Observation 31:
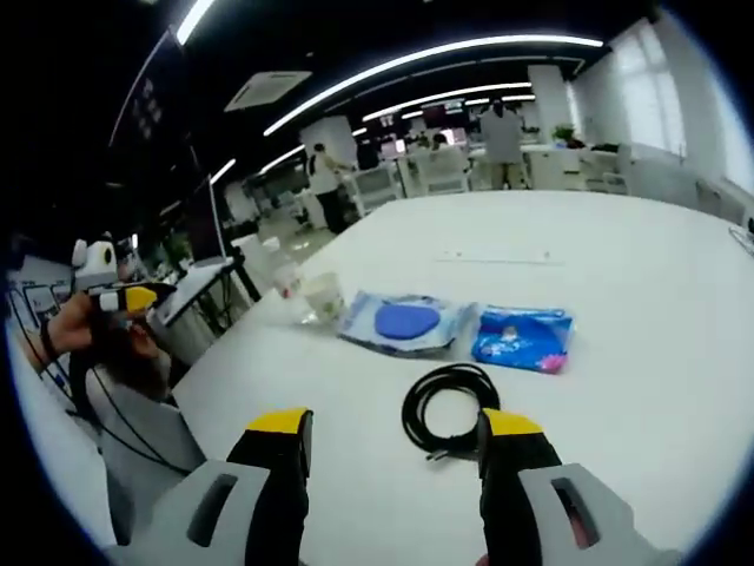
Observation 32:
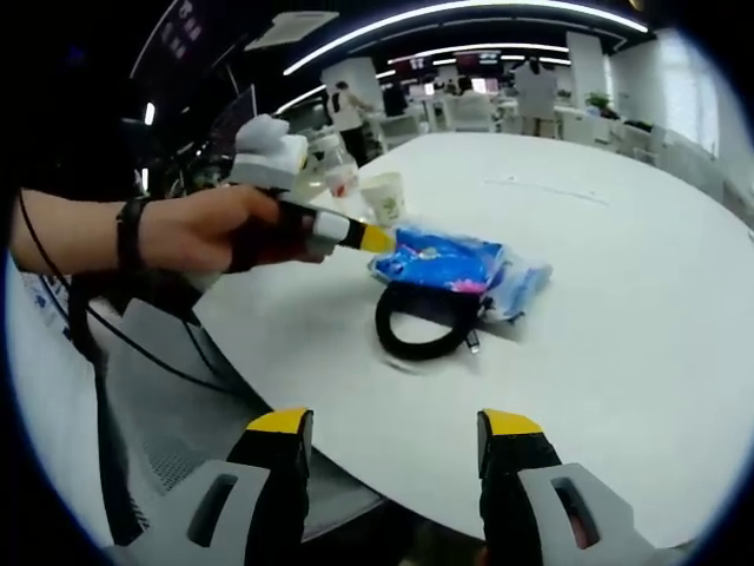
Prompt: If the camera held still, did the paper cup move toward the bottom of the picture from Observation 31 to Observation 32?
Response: no

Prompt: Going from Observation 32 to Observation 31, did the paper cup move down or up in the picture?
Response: down

